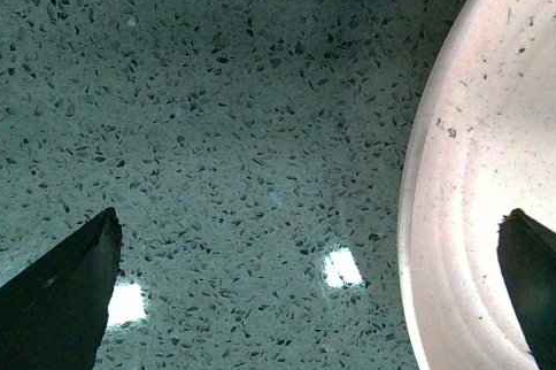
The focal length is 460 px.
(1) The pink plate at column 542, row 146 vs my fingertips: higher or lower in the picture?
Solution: In the picture, the pink plate at column 542, row 146 appears higher than the fingertips.
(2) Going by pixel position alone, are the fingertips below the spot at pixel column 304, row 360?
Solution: No.
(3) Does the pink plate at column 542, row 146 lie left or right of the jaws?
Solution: For the pink plate at column 542, row 146, it's right.
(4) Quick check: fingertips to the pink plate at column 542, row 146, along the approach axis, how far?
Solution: About 4.2 cm.
